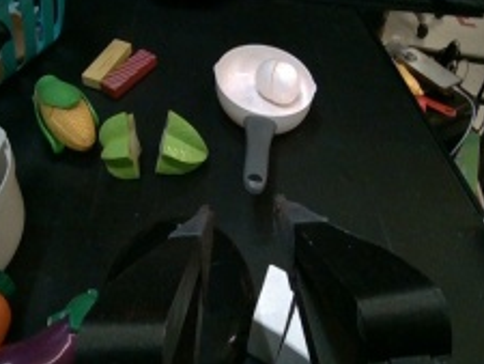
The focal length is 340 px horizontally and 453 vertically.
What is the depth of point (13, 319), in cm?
24.3
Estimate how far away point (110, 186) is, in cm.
32.3
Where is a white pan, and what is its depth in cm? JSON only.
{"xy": [235, 70], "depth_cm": 43.2}
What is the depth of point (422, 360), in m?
0.071
